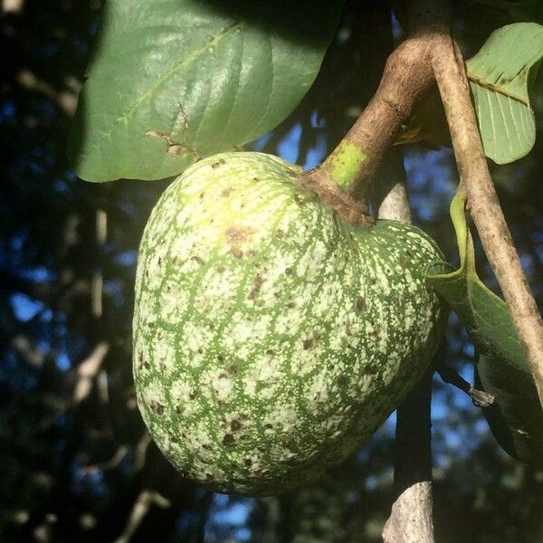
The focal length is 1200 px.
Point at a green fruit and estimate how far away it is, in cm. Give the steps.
Position in the image: (272, 324)
Opposite edges: (272, 158), (272, 492)
Size in pixels = 492 - 158 = 334 px
Physical size ≈ 9.6 cm
Distance = focal length × physical size / size in pixels = 1200 × 9.6 / 334 = 34.5 cm
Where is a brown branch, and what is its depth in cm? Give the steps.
Position in the image: (373, 131)
Opposite edges: (331, 205), (427, 35)
Size in pixels = √((427 - 331)² + (205 - 35)²) = 195 px
Physical size ≈ 6.1 cm
Distance = focal length × physical size / size in pixels = 1200 × 6.1 / 195 = 37.5 cm
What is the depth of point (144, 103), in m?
0.377
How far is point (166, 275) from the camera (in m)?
0.345
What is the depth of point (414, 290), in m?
0.356
